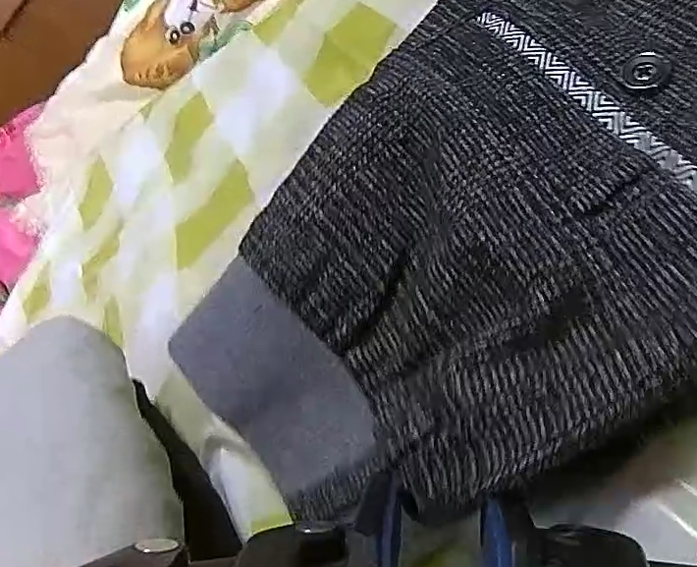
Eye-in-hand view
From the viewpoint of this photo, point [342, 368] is 196 mm away.
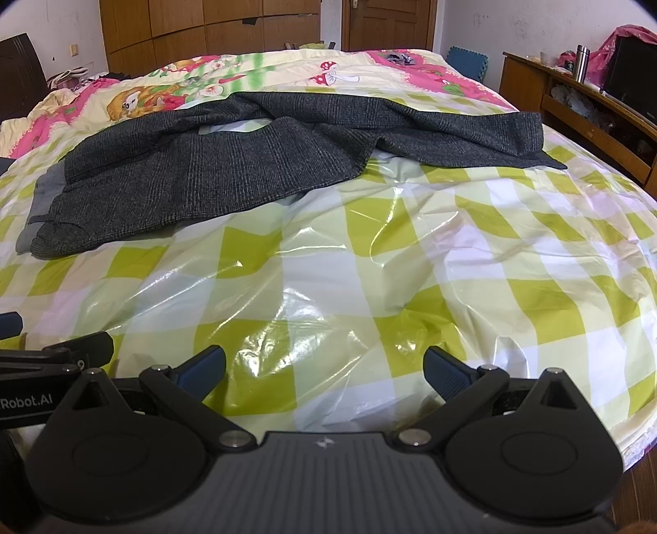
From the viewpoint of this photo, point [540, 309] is 170 mm away.
